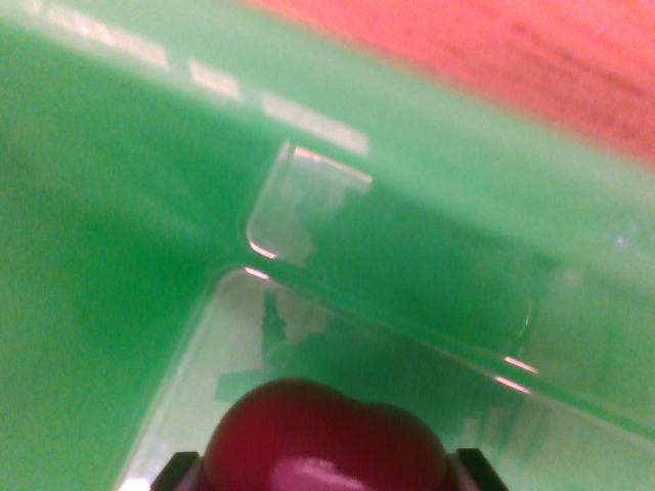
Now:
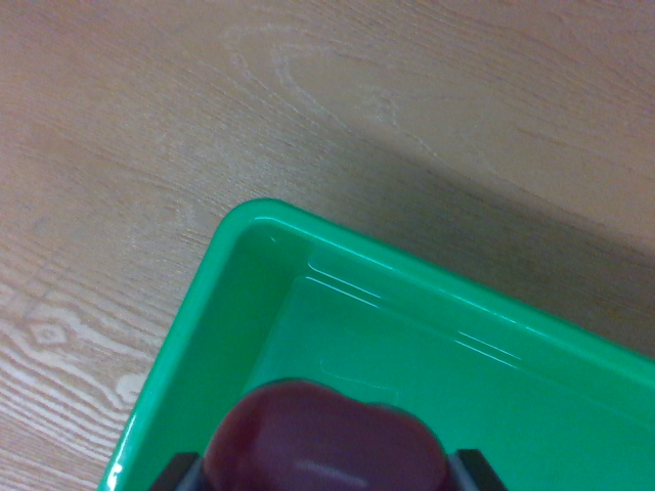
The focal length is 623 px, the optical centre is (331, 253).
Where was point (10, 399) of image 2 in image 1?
out of view
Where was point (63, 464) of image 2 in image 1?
out of view
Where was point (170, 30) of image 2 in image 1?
out of view
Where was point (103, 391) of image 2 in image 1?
out of view
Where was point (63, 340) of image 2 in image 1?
out of view
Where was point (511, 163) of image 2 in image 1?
out of view
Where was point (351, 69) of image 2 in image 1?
out of view
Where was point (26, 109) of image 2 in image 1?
out of view
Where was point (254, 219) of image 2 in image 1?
out of view
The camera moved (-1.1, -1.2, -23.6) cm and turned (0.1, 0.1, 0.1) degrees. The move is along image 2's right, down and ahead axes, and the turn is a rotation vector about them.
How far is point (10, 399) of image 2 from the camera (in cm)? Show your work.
In image 1: out of view, so can't triangulate
Depth by eye ≈ 44.8 cm
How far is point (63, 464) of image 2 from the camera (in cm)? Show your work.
In image 1: out of view, so can't triangulate
Depth by eye ≈ 44.5 cm
